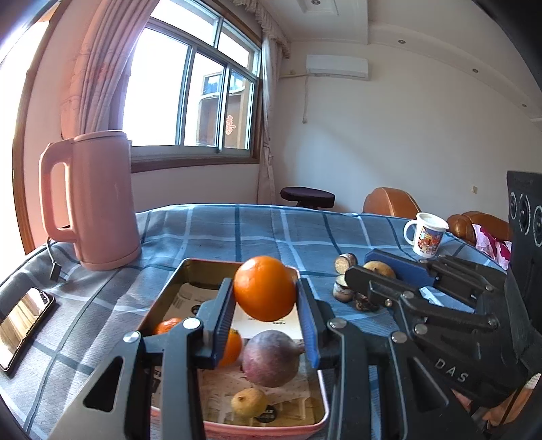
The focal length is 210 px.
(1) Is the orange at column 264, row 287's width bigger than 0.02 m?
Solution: Yes
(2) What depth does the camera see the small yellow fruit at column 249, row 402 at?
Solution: 0.114 m
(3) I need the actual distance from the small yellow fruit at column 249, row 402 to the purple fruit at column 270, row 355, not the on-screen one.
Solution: 0.043 m
